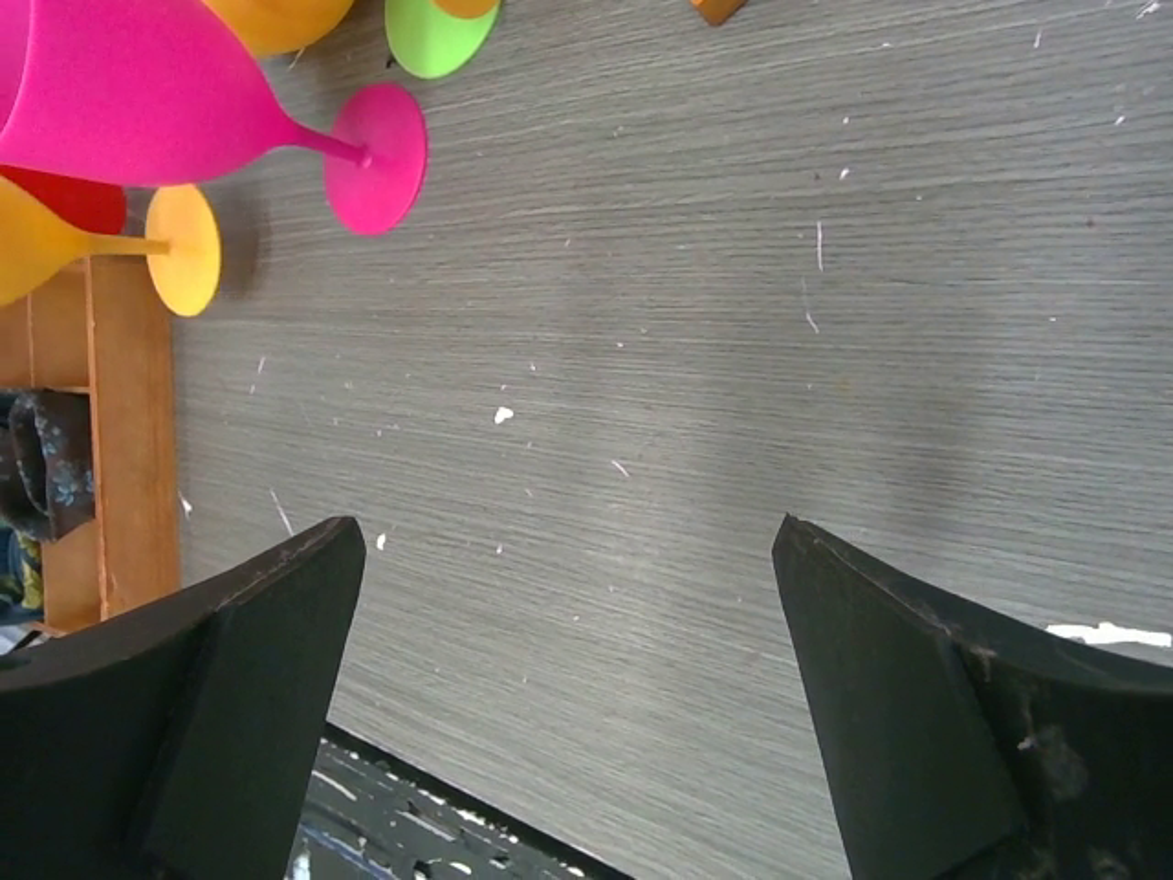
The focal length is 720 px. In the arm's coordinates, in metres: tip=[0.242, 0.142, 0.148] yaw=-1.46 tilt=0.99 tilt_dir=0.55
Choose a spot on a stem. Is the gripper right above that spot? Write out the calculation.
Stem: pixel (123, 246)
Spot straight below the gripper: (773, 491)
Error right in the picture: about -0.336 m
Error up in the picture: about 0.125 m
Picture right, in the arm's axes = (cos(yaw), sin(yaw)) = (cos(-1.46), sin(-1.46)) = (0.111, -0.994)
Picture up, in the arm's axes = (-sin(yaw), cos(yaw)) = (0.994, 0.111)
Move = error right * picture right + error up * picture up = -0.336 * (0.111, -0.994) + 0.125 * (0.994, 0.111) = (0.087, 0.348) m
New position = tip + move = (0.242, 0.142) + (0.087, 0.348) = (0.329, 0.490) m
Distance to move = sqrt(0.087^2 + 0.348^2) = 0.359 m
Lined up (within 0.02 m)? 0.359 >= 0.02, so no
